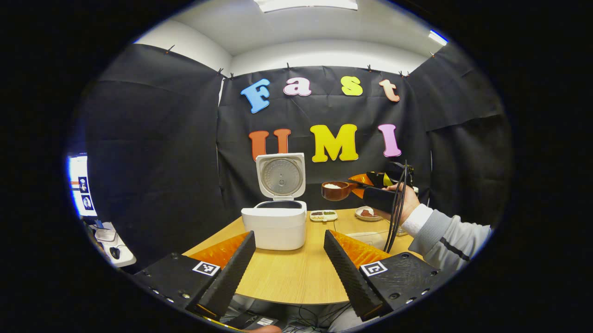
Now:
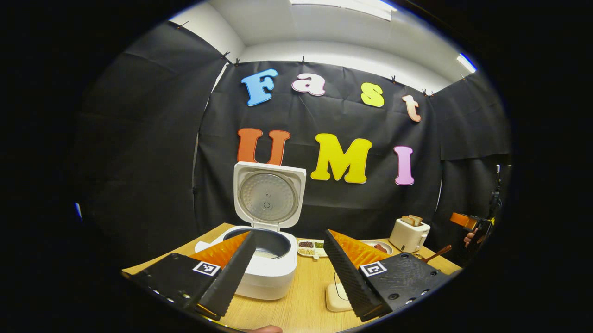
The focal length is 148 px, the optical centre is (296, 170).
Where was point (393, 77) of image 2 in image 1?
[368, 66]
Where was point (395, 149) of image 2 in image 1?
[379, 127]
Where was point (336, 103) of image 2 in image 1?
[322, 99]
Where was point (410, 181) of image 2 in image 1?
[398, 153]
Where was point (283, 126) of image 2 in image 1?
[283, 125]
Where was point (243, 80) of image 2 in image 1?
[243, 92]
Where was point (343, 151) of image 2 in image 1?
[334, 137]
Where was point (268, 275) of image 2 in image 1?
[288, 214]
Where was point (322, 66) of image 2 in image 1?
[305, 69]
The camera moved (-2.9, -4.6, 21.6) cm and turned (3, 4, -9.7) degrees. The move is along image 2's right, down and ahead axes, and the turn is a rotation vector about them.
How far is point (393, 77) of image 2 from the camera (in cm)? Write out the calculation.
Match in image 1: (368, 66)
Lens distortion: too large to triangulate
Estimated depth ≈ 77.8 cm
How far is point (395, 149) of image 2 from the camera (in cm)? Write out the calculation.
Match in image 1: (379, 127)
Lens distortion: too large to triangulate
Estimated depth ≈ 76.3 cm
